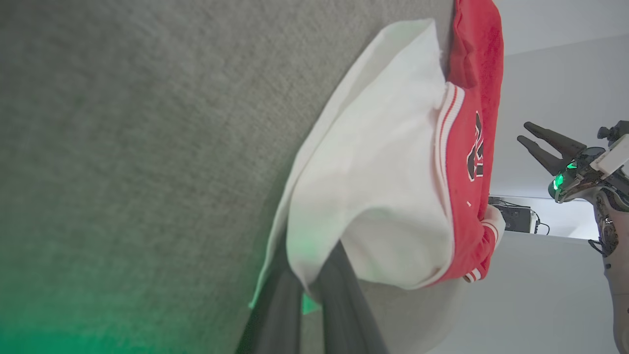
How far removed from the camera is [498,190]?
1.223m

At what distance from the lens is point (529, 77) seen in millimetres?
619

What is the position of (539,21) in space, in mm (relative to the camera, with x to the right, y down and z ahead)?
(485, -317, 479)

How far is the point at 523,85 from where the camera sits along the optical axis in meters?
0.647

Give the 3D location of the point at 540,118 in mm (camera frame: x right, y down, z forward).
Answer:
(725, -165, 731)

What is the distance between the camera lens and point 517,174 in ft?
3.400

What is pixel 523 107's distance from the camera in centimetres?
72.0

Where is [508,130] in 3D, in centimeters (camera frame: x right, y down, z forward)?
(69.5, -14.2, 83.0)

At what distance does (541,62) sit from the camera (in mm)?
568

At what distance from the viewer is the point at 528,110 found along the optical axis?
2.376ft

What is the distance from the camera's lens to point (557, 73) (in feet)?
1.893

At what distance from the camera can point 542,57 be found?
1.815 ft
